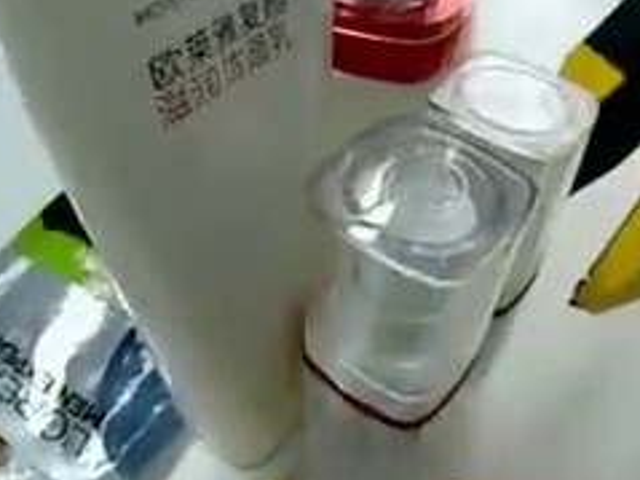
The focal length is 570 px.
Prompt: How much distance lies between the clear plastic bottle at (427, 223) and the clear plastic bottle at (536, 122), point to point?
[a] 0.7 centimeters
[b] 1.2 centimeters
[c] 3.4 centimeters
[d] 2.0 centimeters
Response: [c] 3.4 centimeters

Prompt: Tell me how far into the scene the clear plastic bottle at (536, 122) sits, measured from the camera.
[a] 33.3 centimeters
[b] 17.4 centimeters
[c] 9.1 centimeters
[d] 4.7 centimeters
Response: [c] 9.1 centimeters

